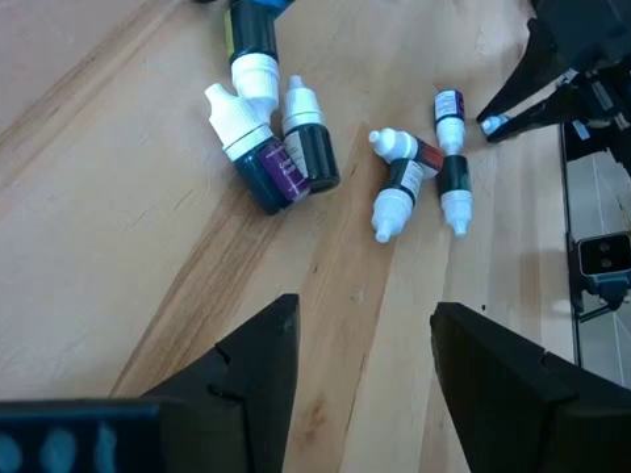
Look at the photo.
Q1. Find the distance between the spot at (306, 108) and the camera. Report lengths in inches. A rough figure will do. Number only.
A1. 5

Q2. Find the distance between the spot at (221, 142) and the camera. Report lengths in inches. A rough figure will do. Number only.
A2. 5

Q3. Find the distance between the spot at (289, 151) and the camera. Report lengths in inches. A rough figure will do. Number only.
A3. 5

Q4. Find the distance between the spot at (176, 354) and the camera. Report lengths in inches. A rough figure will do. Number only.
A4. 4

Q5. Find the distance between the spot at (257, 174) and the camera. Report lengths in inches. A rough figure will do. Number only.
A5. 5

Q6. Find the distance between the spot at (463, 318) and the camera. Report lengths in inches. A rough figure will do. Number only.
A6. 4

